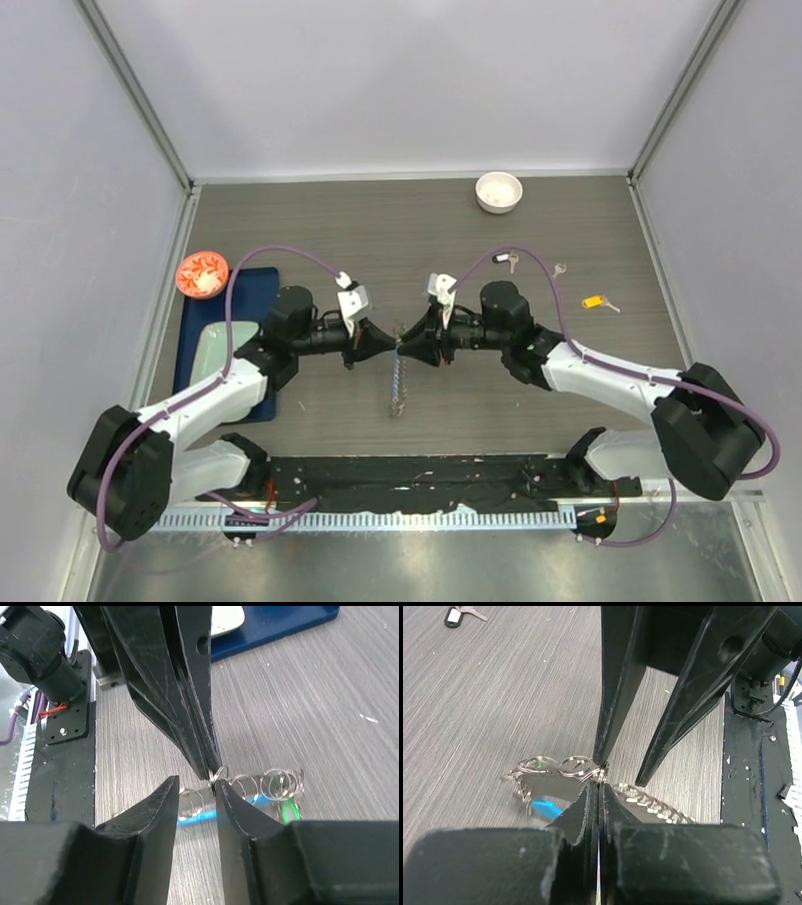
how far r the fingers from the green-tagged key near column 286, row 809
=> approx. 0.16 meters
